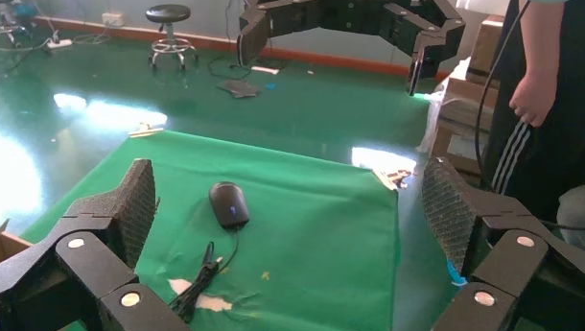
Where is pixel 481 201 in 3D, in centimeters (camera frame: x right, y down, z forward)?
(5.6, 1.1, 12.8)

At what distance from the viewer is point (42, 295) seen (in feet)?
0.308

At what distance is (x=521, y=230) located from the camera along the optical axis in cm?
11.3

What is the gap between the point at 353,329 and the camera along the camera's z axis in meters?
0.545

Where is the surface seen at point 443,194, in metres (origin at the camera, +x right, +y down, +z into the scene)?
(0.050, 0.009, 0.143)

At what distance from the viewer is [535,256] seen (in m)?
0.102

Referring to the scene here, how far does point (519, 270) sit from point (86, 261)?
9.9 cm

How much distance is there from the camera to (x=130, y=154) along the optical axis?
0.840m

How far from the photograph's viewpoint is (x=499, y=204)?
0.127 meters

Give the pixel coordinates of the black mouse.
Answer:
(228, 202)

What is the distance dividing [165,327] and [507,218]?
95mm

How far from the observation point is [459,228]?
0.430ft

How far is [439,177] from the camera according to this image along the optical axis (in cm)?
14.7
